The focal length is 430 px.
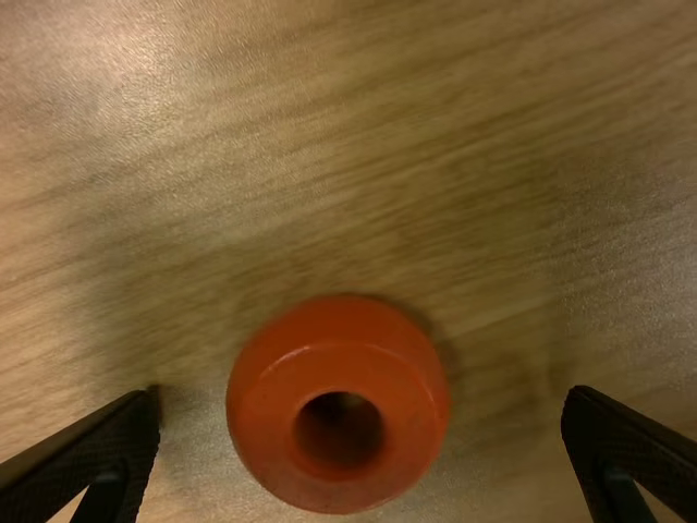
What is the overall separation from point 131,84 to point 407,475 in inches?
3.54

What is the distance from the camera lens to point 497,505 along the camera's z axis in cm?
10.8

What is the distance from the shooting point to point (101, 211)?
84mm

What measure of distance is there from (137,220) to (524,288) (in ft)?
0.268

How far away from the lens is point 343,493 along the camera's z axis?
0.264ft

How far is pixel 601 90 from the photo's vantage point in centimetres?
8.2

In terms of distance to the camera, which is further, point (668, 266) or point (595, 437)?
point (668, 266)

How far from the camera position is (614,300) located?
0.308 ft

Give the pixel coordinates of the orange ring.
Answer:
[339, 371]

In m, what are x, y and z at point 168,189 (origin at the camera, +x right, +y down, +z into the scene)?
(-0.036, -0.014, 0.083)

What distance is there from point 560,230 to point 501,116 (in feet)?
0.089

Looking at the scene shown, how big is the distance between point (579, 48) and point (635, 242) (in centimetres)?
4.2

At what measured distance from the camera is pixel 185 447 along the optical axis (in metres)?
0.099

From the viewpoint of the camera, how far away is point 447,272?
0.297ft

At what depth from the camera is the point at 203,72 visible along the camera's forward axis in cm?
7.8

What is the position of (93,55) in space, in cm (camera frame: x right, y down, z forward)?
(-4.7, -3.7, 7.7)
